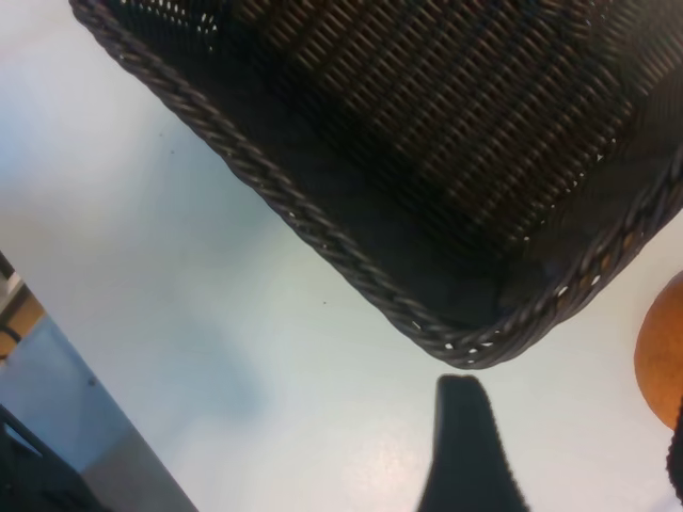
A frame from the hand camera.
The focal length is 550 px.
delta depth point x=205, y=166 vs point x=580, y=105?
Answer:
Point x=205, y=166 sits 0.049 meters further back.
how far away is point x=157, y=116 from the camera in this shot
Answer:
I'd say 0.323 meters.
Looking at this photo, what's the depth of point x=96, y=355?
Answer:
It's roughly 0.323 meters from the lens.
